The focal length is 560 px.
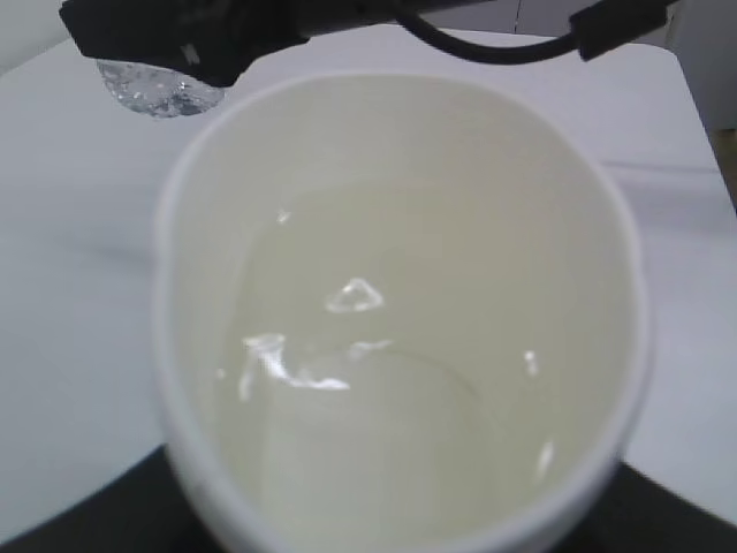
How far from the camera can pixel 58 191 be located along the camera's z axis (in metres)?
0.349

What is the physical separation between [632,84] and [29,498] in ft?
1.545

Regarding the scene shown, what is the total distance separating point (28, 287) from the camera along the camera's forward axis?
0.937 feet

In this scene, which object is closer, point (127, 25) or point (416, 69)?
point (127, 25)

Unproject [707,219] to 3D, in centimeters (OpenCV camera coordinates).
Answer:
(19.0, -2.1, 32.0)

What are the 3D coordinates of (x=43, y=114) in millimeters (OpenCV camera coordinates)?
(-242, -106, 425)

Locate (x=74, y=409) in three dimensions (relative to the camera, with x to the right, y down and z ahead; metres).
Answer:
(-0.119, 0.061, 0.231)

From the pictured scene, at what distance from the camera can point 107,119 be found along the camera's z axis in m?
0.419

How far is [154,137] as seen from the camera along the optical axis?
0.398 metres

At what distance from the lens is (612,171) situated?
358 millimetres

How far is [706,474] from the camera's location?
0.207 metres

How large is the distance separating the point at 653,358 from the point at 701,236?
10.6 centimetres

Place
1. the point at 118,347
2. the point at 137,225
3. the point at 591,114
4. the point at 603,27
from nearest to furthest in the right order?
the point at 603,27 → the point at 118,347 → the point at 137,225 → the point at 591,114

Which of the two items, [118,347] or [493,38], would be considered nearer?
[118,347]

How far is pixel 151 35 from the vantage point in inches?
8.86

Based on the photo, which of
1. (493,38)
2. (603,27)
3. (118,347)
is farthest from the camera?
(493,38)

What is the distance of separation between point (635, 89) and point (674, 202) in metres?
0.156

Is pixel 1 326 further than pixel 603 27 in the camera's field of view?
Yes

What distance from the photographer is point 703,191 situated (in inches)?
13.41

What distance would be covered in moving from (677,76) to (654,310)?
29.3 cm

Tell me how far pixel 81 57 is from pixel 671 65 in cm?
51.2

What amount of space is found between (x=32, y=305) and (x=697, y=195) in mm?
366

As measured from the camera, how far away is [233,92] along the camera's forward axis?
1.487ft
